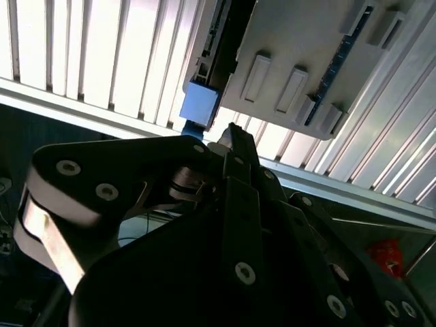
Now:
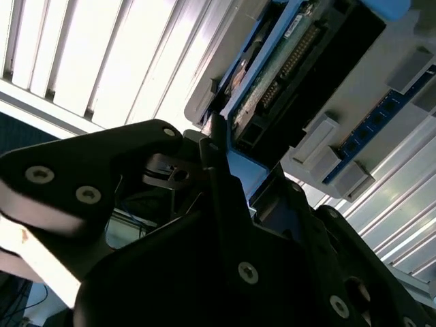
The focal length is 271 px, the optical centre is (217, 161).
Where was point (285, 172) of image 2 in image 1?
[275, 125]
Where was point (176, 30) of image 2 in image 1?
[164, 26]
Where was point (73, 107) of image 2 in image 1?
[99, 103]
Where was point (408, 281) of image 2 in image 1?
[414, 210]
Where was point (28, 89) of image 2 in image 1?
[64, 95]
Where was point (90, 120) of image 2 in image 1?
[112, 110]
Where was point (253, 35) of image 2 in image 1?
[219, 15]
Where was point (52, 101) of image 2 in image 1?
[83, 101]
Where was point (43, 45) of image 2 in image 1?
[70, 59]
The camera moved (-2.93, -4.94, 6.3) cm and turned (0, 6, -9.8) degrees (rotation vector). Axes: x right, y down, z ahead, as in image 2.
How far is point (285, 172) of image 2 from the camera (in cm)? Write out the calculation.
Same point in image 1: (275, 125)
Lens distortion: small
Corrected for the turn = (275, 125) rotated by (0, -6, 9.8) degrees = (251, 133)
Parallax in y = 133 - 172 = -39 px
Pixels from centre = 133 - 161 = -28 px
Depth = (focal length * move down - pixels from centre * move ahead) / parallax = (271 * (-4.94) - (-28) * 6.3) / (-39) = (-1338.74 - (-176.4)) / (-39) = -1162.34 / (-39) = 29.8 cm
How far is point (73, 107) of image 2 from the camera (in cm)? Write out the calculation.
Same point in image 1: (99, 103)
Lens distortion: small
Corrected for the turn = (99, 103) rotated by (0, -6, 9.8) degrees = (76, 77)
Parallax in y = 77 - 107 = -30 px
Pixels from centre = 77 - 161 = -84 px
Depth = (focal length * move down - pixels from centre * move ahead) / parallax = (271 * (-4.94) - (-84) * 6.3) / (-30) = (-1338.74 - (-529.2)) / (-30) = -809.54 / (-30) = 27.0 cm
